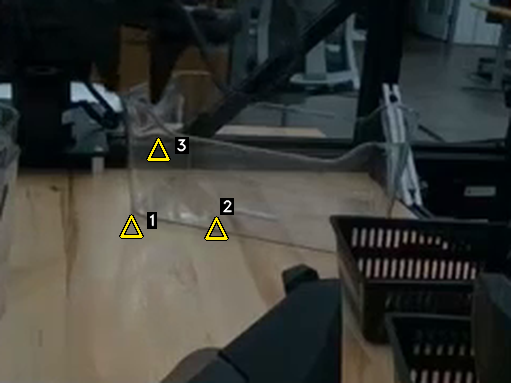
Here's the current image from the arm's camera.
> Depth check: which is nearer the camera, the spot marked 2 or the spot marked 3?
That's the spot marked 2.
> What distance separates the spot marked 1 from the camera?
24.0 inches.
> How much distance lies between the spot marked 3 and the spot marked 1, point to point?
It comes to 6.1 inches.
